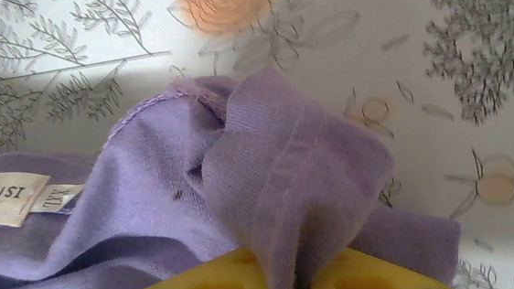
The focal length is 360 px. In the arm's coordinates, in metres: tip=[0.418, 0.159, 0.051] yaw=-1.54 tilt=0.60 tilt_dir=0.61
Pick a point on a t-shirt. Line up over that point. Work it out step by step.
T-shirt: at (292, 165)
Spot straight below the gripper: (323, 224)
Offset right in the picture ≈ 0.005 m, after correcting for the viewing angle (in raw pixels, the point is left of the landing spot)
Offset up in the picture ≈ 0.024 m
Picture right, in the arm's axes = (cos(yaw), sin(yaw)) = (cos(-1.54), sin(-1.54)) = (0.031, -1.000)
Picture up, in the arm's axes = (-sin(yaw), cos(yaw)) = (1.000, 0.031)
Move = offset right × picture right + offset up × picture up = 0.005 × (0.031, -1.000) + 0.024 × (1.000, 0.031) = (0.024, -0.004) m
New position = tip + move = (0.418, 0.159) + (0.024, -0.004) = (0.442, 0.155) m
Length of the move = √(0.024² + (-0.004)²) = 0.024 m
Lined up before moving (within 0.02 m)? 0.024 ≥ 0.02, so no
